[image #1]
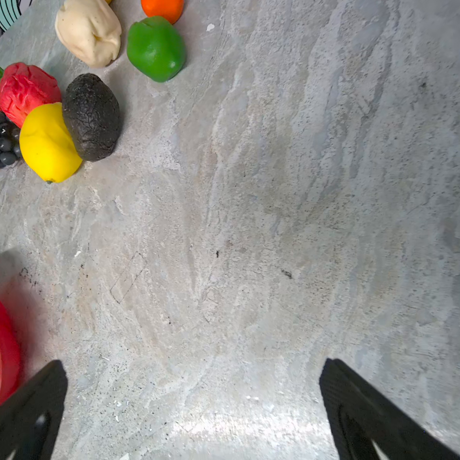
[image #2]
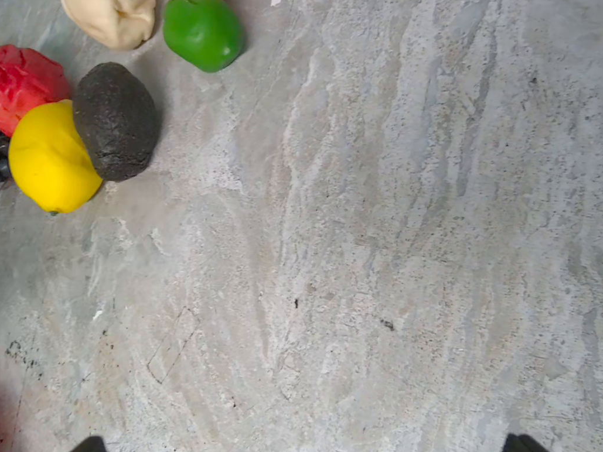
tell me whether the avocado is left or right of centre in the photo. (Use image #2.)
Left.
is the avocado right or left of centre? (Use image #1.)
Left.
